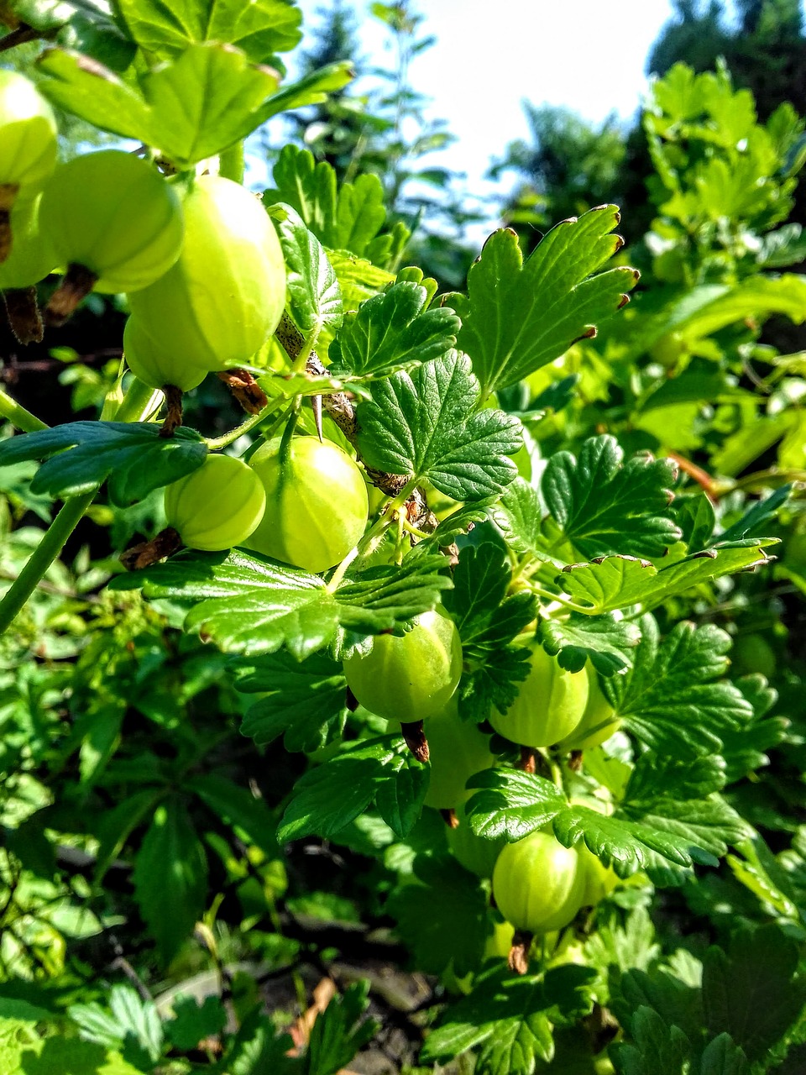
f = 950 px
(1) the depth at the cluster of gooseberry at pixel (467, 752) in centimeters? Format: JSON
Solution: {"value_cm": 17.6}
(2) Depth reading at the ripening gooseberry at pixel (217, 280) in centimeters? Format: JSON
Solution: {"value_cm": 11.6}
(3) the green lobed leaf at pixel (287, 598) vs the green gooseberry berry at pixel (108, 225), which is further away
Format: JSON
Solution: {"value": "green lobed leaf"}
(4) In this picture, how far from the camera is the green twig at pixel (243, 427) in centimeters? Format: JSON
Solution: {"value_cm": 13.2}
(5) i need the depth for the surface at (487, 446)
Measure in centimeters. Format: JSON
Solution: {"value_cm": 15.4}
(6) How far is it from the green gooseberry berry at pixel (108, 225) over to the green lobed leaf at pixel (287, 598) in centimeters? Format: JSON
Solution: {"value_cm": 5.1}
